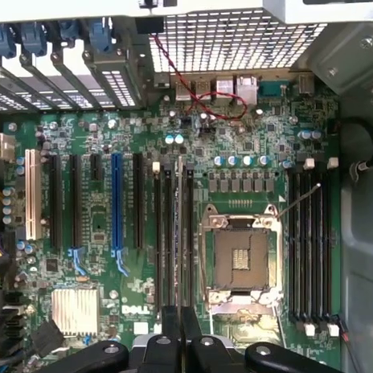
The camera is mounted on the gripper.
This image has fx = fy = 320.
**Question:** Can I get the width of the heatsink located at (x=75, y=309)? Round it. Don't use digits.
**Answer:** five centimetres

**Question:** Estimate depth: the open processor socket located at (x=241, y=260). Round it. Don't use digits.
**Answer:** thirty centimetres

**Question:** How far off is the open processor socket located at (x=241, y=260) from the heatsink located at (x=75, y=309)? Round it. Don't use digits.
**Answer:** seventeen centimetres

